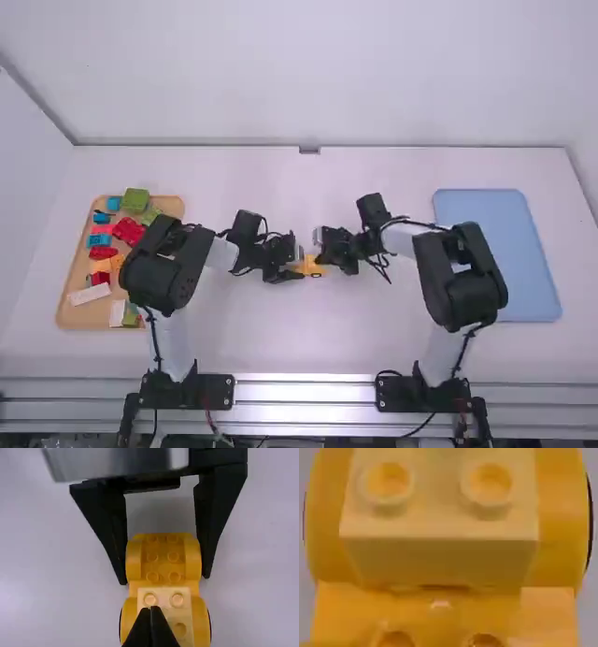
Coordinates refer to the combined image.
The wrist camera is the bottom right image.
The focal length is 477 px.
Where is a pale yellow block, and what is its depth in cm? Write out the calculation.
Pixel: (439, 517)
Edges: (349, 479), (536, 489)
Size in the image = sqrt((536 - 349)^2 + (489 - 479)^2) = 187 px
Real size: about 3.3 cm
Depth = focal length * real size / size in the image = 477 * 3.3 / 187 = 8.4 cm
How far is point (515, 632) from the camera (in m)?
0.089
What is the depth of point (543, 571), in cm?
9.2
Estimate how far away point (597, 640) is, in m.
0.110
